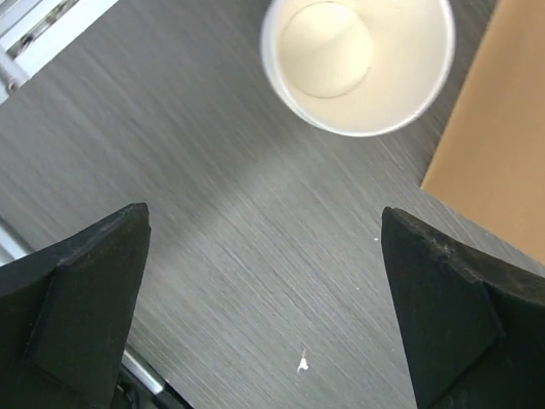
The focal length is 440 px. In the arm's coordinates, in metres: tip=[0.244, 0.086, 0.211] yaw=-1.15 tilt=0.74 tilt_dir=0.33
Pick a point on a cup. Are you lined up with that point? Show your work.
Cup: pixel (357, 40)
Spot straight below the gripper: (246, 153)
Offset right in the picture ~ 0.070 m
Offset up in the picture ~ 0.079 m
Picture right, in the arm's axes = (cos(yaw), sin(yaw)) = (cos(-1.15), sin(-1.15)) = (0.408, -0.913)
Picture up, in the arm's axes = (-sin(yaw), cos(yaw)) = (0.913, 0.408)
Move = offset right * picture right + offset up * picture up = 0.070 * (0.408, -0.913) + 0.079 * (0.913, 0.408) = (0.101, -0.032) m
New position = tip + move = (0.244, 0.086) + (0.101, -0.032) = (0.345, 0.054) m
Length of the move = sqrt(0.101**2 + (-0.032)**2) = 0.106 m
Lined up (within 0.02 m)? 0.106 >= 0.02, so no
